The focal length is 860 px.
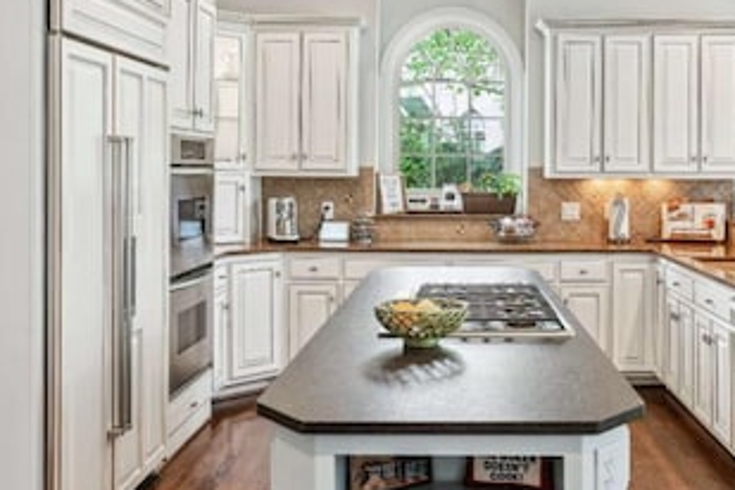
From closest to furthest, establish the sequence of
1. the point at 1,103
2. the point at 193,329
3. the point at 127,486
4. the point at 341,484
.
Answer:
the point at 341,484 < the point at 1,103 < the point at 127,486 < the point at 193,329

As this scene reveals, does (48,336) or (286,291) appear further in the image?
(286,291)

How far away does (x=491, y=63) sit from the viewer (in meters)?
6.52

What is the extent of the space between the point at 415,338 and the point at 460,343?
159mm

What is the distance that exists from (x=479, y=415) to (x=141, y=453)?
2.42 m

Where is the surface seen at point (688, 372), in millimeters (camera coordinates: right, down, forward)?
(1811, 716, 4724)

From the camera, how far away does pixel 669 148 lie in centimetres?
572

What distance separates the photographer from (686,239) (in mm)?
5855

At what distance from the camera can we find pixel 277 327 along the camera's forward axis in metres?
5.64

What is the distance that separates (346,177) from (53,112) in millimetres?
3262

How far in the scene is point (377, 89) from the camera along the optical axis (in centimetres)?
631

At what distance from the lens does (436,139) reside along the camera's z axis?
663 centimetres

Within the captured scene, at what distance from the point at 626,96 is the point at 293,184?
2.46m

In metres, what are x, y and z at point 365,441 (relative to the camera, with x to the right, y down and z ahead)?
(0.00, 0.41, 1.82)

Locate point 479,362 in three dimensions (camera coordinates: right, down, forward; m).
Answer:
(0.30, 0.31, 2.27)

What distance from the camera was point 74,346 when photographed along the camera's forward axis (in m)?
3.17

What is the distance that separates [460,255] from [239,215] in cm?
148

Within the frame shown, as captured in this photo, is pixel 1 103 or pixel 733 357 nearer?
pixel 1 103

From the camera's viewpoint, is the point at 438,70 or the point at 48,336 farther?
the point at 438,70

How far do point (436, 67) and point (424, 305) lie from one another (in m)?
4.41

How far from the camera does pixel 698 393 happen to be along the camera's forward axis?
4.54 m

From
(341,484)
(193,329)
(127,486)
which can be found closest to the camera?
(341,484)

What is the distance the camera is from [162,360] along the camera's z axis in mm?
4066
